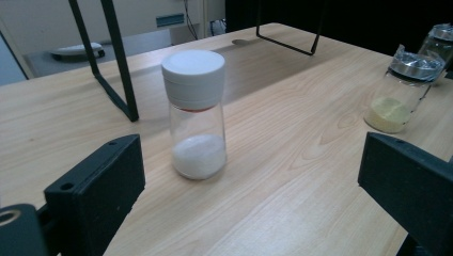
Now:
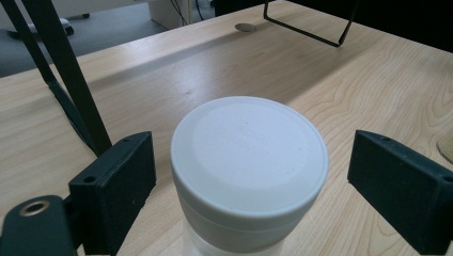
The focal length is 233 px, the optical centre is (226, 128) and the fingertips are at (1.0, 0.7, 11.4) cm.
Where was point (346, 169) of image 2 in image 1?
[291, 126]
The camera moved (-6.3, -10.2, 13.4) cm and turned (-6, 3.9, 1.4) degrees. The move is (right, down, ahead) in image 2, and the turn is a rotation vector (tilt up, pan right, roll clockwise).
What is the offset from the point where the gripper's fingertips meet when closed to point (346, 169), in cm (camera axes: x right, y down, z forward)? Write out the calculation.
Same point in image 1: (291, 126)
Lens distortion: small
Corrected for the turn = (291, 126) rotated by (6, -3.9, -1.4) degrees = (274, 100)
Disparity in x = 274 - 346 = -72 px
Pixels from centre = 274 - 226 = 48 px
Depth = (focal length * move right - pixels from centre * move ahead) / disparity = (233 * (-6.3) - 48 * 13.4) / (-72) = (-1467.9 - 643.2) / (-72) = -2111.1 / (-72) = 29.3 cm
Right of the camera = (x - centre x) * depth / focal length = (346 - 226) * 29.3 / 233 = 15.1 cm
Down from the camera = (y - centre y) * depth / focal length = (169 - 128) * 29.3 / 233 = 5.2 cm
Offset = (right, down, depth) - fingertips = (15.1, 5.2, 29.3) - (1.0, 0.7, 11.4) = (14.1, 4.5, 17.9) cm
Is that point where the fingertips would close? no
